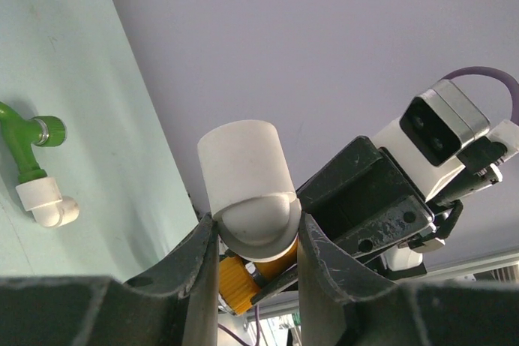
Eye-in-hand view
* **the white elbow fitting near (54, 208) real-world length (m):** 0.06
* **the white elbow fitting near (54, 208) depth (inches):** 14
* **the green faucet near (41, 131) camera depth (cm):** 37
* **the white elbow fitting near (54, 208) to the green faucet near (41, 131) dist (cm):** 9
